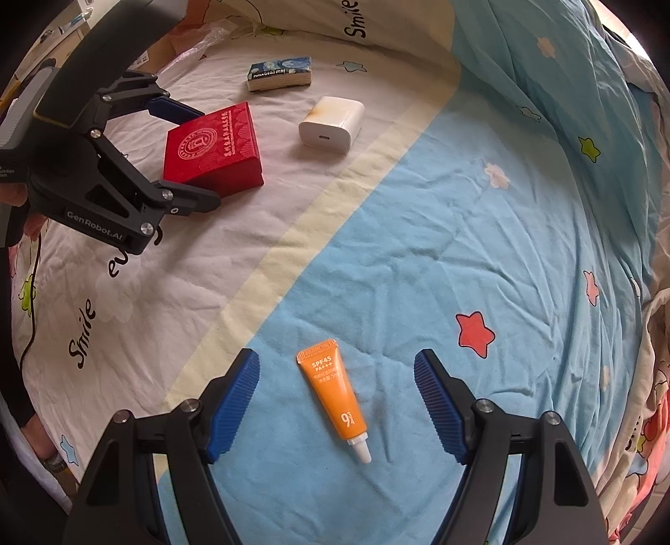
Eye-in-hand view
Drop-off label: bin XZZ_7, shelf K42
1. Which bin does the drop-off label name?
The label names bin XZZ_7.
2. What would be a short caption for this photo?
Two grippers over small items on bedding
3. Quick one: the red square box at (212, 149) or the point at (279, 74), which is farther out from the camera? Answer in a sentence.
Of the point at (279, 74) and the red square box at (212, 149), the one farther from the camera is the point at (279, 74).
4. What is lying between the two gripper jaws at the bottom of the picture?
It is a small orange tube with a white tip.
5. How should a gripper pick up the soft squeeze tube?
Grip it gently across its sides so that its contents aren't squeezed out.
